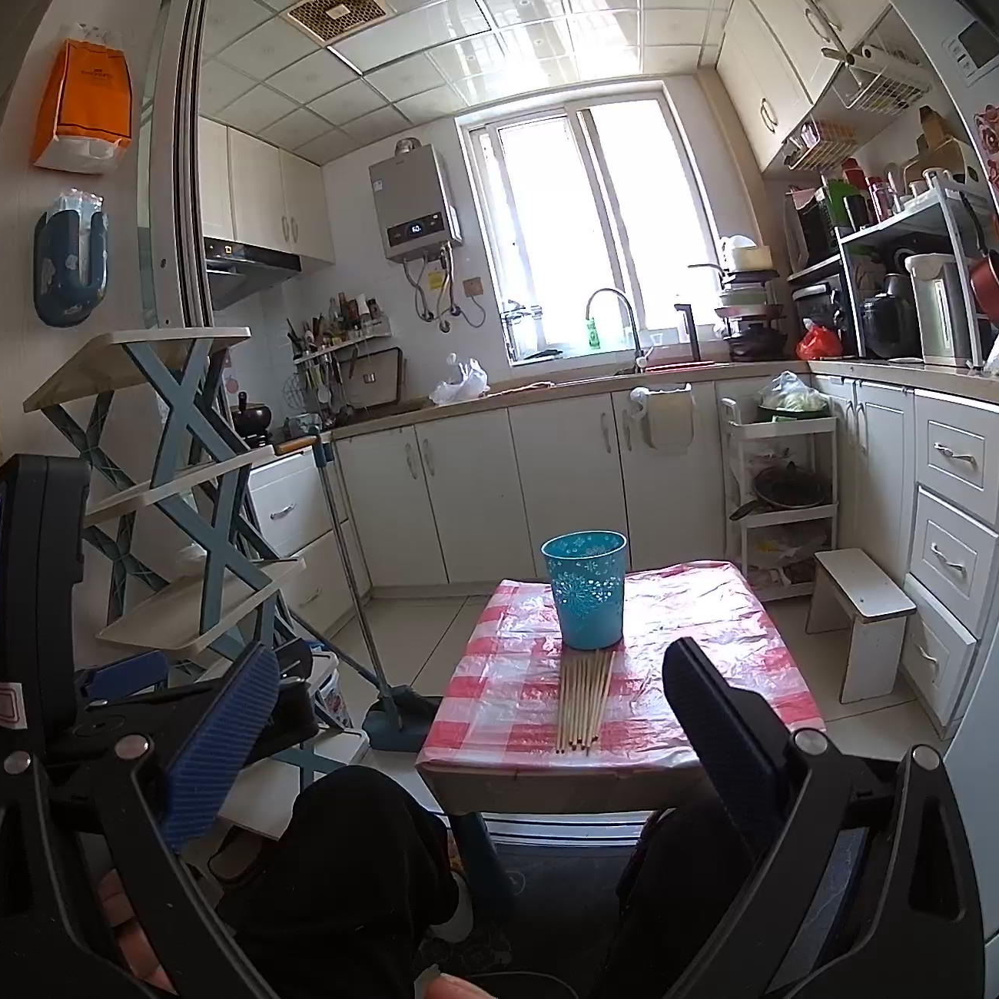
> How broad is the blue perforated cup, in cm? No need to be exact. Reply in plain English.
Around 11 cm across.
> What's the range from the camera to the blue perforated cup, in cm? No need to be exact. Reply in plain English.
About 66 cm from the camera.
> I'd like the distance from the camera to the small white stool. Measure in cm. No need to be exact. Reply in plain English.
Somewhere near 86 cm.
